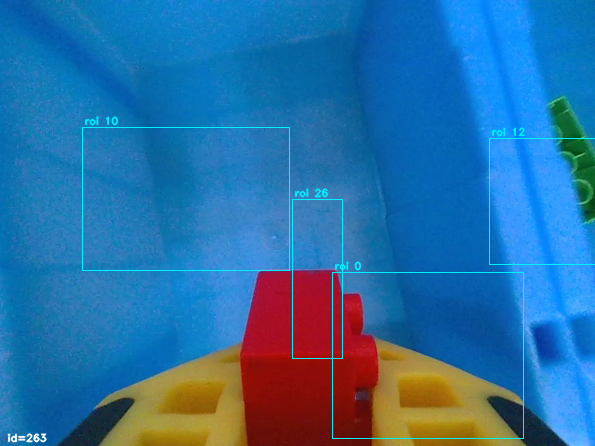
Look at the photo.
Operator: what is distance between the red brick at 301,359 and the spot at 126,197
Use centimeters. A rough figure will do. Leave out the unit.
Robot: 14
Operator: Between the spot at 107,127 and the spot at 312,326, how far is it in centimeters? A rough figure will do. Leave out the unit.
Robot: 15
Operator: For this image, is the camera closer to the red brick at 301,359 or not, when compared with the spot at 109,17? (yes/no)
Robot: Yes
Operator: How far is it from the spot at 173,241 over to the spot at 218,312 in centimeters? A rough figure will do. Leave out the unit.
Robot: 5
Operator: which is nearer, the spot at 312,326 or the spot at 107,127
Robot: spot at 312,326
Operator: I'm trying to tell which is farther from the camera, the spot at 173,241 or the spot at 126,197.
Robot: spot at 173,241
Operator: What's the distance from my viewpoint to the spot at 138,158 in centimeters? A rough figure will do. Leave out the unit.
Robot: 19
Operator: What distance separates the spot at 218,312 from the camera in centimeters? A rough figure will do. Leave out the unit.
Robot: 20
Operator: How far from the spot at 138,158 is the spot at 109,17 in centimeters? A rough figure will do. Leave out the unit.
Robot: 7
